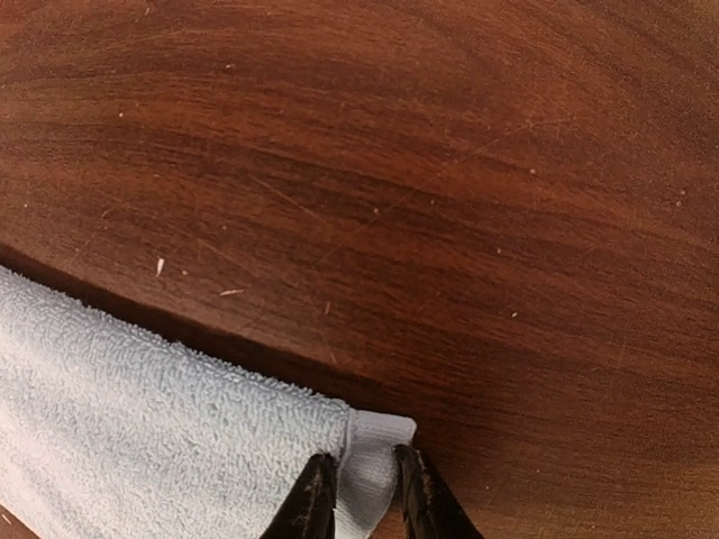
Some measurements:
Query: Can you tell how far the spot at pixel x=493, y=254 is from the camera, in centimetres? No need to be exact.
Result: The depth is 9 centimetres.
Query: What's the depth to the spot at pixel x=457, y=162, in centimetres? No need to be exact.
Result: The depth is 9 centimetres.
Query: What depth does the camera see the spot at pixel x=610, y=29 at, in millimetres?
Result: 79 millimetres.
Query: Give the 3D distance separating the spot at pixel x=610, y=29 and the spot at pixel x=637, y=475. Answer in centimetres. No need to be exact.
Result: Best guess: 14 centimetres.
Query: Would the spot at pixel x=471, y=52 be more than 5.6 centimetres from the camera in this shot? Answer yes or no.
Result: Yes
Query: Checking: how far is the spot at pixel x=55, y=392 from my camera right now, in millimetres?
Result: It's about 104 millimetres away.
